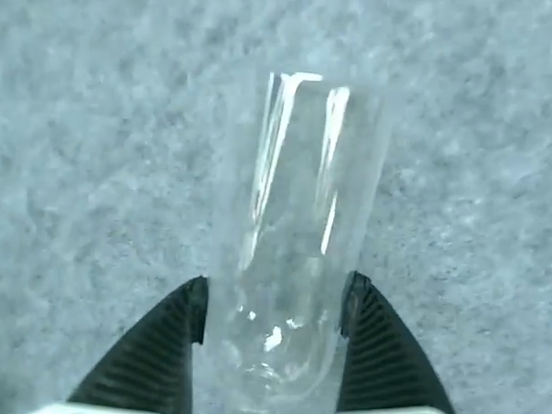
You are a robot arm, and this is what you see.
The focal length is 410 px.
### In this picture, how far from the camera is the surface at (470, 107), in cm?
12.4 centimetres.

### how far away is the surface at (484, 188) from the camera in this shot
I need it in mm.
133 millimetres.

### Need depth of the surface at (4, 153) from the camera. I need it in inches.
5.3 inches.

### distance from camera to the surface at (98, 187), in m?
0.138 metres.

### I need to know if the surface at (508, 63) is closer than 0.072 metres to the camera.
No.

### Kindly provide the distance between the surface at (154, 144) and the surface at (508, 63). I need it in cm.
10.9 centimetres.

